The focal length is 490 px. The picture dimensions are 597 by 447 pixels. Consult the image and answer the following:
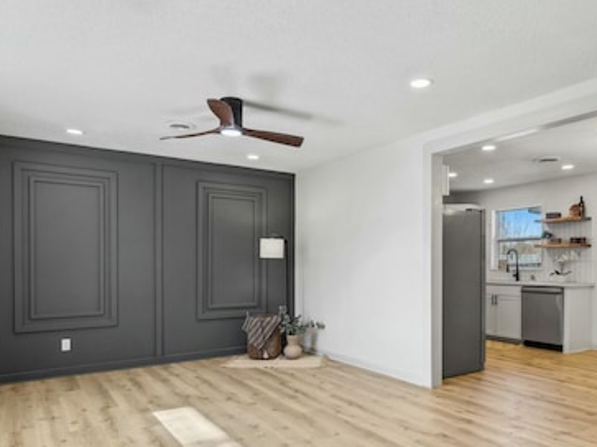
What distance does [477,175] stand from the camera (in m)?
7.03

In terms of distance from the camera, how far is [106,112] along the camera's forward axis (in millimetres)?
4527

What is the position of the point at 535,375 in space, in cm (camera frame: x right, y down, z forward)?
(259, 166, 491)

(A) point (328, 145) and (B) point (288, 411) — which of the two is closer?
(B) point (288, 411)

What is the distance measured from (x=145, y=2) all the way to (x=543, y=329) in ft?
20.6

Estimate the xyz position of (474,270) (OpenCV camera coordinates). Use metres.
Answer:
(2.00, 0.53, 5.26)

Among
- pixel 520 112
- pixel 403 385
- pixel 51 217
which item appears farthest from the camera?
pixel 51 217

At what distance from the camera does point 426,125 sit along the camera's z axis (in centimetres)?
456

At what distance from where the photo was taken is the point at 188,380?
5.13 m

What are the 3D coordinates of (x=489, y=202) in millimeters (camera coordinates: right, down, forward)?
(3426, -358, 8405)

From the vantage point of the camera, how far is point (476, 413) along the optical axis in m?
3.68

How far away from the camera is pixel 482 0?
2.45 metres

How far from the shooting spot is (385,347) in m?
5.15

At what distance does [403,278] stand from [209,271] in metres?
2.65

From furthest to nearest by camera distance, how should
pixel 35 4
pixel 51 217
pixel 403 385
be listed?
pixel 51 217 → pixel 403 385 → pixel 35 4

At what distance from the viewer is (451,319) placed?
196 inches

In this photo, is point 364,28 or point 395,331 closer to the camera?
point 364,28

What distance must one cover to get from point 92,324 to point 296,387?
252 cm

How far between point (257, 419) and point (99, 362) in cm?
276

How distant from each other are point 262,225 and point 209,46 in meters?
3.85

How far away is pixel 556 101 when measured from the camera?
3.55m

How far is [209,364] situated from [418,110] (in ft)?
12.7

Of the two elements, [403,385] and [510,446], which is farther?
[403,385]
